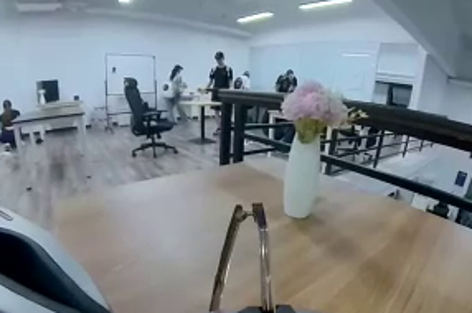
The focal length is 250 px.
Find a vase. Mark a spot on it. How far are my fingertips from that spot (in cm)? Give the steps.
Where the fingertips would meet: pixel (254, 301), depth ≈ 10.7 cm
Vase: pixel (304, 160), depth ≈ 51.7 cm
Forward = object depth - fingertip depth = 51.7 - 10.7 = 41.0 cm
Right of the fingertips ≈ 7.9 cm
Down from the fingertips ≈ -10.3 cm
Total distance = sqrt(forward^2 + right^2 + down^2) = sqrt(41.0^2 + 7.9^2 + (-10.3)^2) = 43.0 cm
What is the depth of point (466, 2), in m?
2.804
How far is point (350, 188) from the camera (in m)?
0.761
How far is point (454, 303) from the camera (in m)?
0.324
